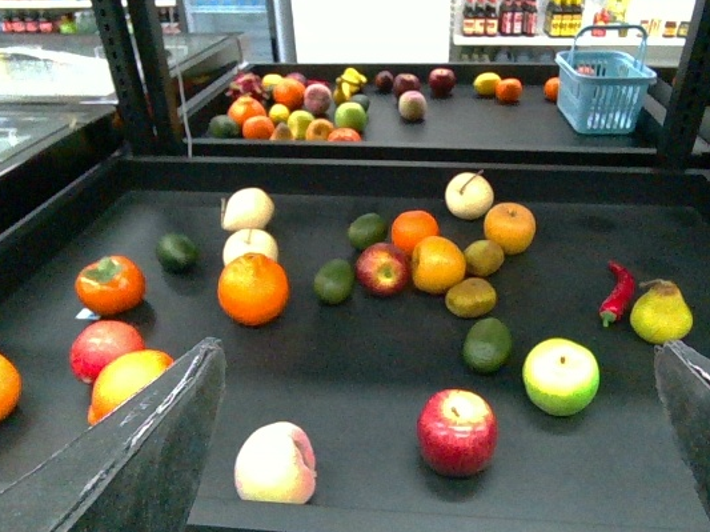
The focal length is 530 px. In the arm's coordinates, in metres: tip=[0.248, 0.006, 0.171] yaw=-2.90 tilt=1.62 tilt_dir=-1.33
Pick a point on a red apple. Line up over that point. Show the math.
Red apple: pixel (456, 431)
Spot straight below the gripper: below the picture
Error right in the picture ~ 0.042 m
Error up in the picture ~ 0.293 m
Picture right, in the arm's axes = (cos(yaw), sin(yaw)) = (cos(-2.90), sin(-2.90)) = (-0.971, -0.239)
Picture up, in the arm's axes = (-sin(yaw), cos(yaw)) = (0.239, -0.971)
Move = error right * picture right + error up * picture up = 0.042 * (-0.971, -0.239) + 0.293 * (0.239, -0.971) = (0.029, -0.295) m
New position = tip + move = (0.248, 0.006) + (0.029, -0.295) = (0.277, -0.289) m
Distance to move = sqrt(0.029**2 + (-0.295)**2) = 0.296 m
Lined up already (within 0.02 m)? 0.296 >= 0.02, so no
